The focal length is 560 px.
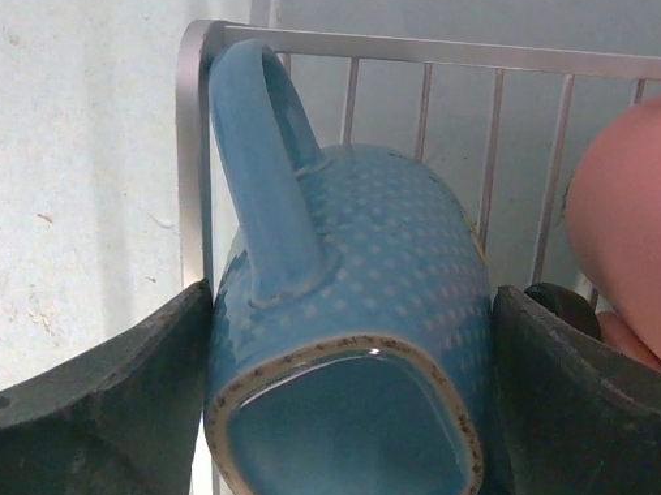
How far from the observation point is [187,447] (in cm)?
9.0

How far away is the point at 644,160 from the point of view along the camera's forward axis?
0.153 metres

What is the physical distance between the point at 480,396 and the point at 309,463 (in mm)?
35

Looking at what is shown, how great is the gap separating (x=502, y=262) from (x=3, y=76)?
22.9cm

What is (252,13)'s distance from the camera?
0.730 ft

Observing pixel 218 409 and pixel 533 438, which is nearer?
pixel 533 438

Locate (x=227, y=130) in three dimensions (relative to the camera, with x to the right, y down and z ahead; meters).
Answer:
(-0.022, -0.025, 0.122)

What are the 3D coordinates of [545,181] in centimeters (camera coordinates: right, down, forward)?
(9.1, -2.8, 23.3)

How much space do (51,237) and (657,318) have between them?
0.809 ft

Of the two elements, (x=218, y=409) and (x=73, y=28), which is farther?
(x=73, y=28)

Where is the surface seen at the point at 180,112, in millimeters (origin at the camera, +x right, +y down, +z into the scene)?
(-38, -35, 146)

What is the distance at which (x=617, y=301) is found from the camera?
162 mm

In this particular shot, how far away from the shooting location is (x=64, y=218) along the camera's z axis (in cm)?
26.0

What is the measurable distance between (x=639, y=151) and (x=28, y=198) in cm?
24.7

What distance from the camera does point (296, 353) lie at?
0.323ft

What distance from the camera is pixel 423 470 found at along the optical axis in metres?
0.107

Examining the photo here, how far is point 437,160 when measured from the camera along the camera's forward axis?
0.236 meters

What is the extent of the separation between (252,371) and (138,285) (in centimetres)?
18.4

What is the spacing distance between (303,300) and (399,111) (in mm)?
146

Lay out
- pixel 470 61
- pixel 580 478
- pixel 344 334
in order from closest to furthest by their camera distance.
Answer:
pixel 580 478, pixel 344 334, pixel 470 61

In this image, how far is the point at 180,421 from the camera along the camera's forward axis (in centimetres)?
8.6

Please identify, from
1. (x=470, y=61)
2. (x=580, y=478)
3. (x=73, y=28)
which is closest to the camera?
(x=580, y=478)
